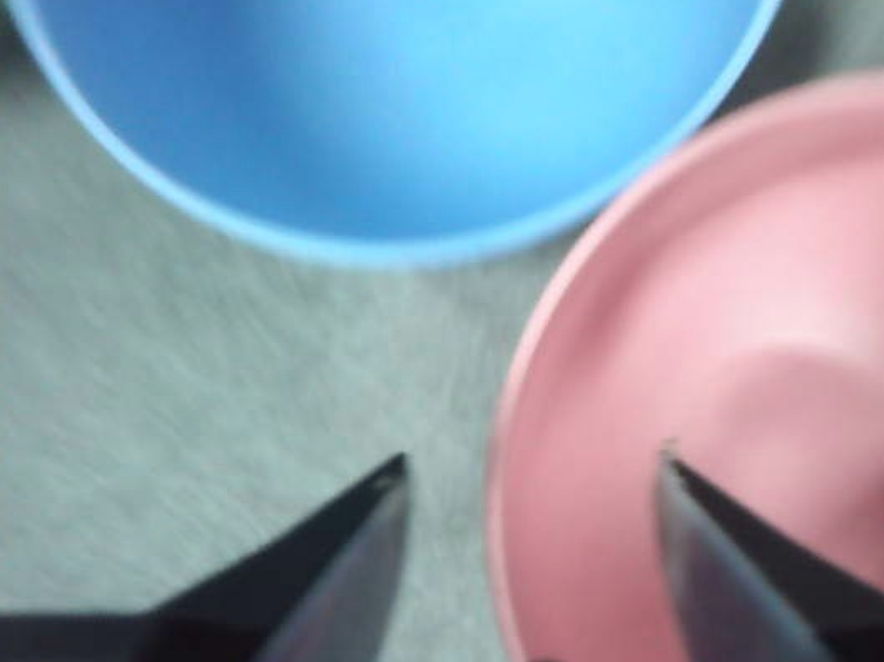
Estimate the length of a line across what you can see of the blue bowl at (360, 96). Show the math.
True size ≈ 12.0 cm
Edges: (62, 96), (724, 96)
Size in the image = 724 − 62 = 662 px
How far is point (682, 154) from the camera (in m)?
0.133
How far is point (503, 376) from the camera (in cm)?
20.8
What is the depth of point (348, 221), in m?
0.147
